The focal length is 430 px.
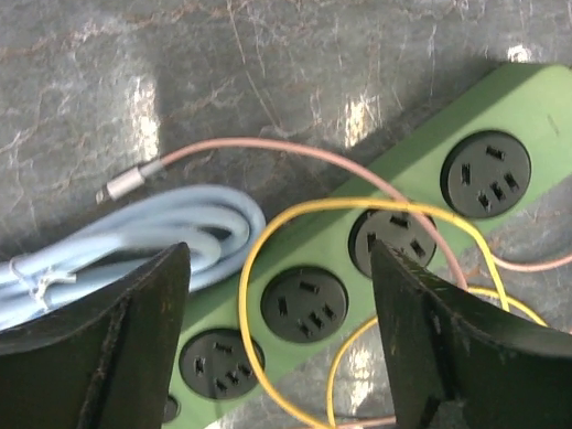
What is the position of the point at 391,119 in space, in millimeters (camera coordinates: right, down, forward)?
(46, -42, 188)

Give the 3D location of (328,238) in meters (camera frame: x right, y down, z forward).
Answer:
(0.017, 0.010, 0.174)

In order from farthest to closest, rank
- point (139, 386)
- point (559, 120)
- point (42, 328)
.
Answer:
point (559, 120) → point (139, 386) → point (42, 328)

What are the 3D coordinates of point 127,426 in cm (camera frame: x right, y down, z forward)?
(-3.3, 4.4, 9.1)

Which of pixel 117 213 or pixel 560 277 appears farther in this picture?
pixel 560 277

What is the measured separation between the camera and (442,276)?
219mm

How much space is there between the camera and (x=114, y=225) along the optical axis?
0.165 metres

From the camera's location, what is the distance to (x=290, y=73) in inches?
6.87

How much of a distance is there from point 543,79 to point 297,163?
0.101m

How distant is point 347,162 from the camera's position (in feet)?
0.588

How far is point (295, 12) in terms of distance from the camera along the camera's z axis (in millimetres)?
166

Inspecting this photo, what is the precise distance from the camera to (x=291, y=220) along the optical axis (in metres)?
0.195

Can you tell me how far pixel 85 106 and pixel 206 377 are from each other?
124 millimetres

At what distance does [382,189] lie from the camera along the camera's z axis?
169mm

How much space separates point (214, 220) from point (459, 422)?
0.361 ft

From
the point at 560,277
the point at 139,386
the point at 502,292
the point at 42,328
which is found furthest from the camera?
the point at 560,277

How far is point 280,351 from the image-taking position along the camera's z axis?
0.190 meters

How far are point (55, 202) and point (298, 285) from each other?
0.357 feet

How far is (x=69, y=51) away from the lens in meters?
0.161

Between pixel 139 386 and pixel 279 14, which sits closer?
pixel 139 386

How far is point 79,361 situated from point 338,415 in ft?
0.697

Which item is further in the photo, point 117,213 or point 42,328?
point 117,213

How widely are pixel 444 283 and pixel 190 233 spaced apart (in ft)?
0.307
